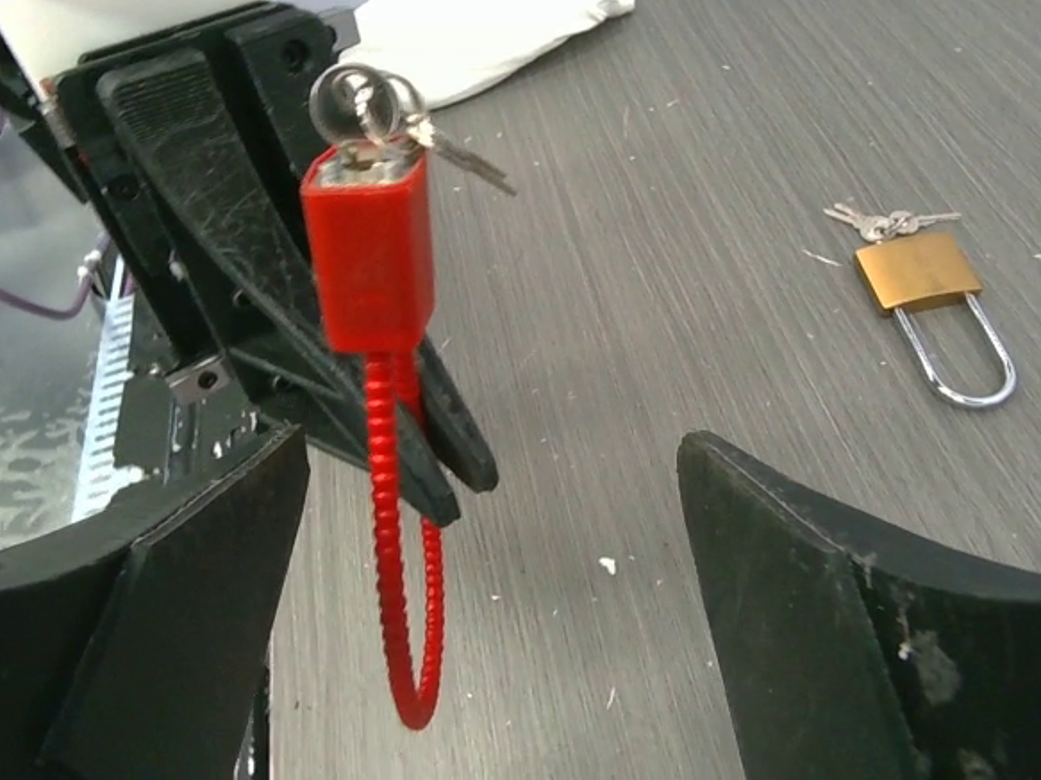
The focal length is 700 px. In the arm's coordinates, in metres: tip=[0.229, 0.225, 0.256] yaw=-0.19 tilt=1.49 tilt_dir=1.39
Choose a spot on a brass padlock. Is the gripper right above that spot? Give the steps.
Brass padlock: pixel (916, 272)
Where the gripper would land: (573, 674)
Error right in the image ~ 0.219 m
Error up in the image ~ 0.207 m
Image right, in the arm's axes = (cos(yaw), sin(yaw)) = (cos(-0.19), sin(-0.19)) = (0.982, -0.189)
Image up, in the arm's axes = (-sin(yaw), cos(yaw)) = (0.189, 0.982)
Move = error right * image right + error up * image up = 0.219 * (0.982, -0.189) + 0.207 * (0.189, 0.982) = (0.254, 0.162) m
Goal = tip + move = (0.229, 0.225) + (0.254, 0.162) = (0.483, 0.387) m
Length of the move = sqrt(0.254**2 + 0.162**2) = 0.301 m
Lined up (within 0.02 m)? 0.301 >= 0.02, so no
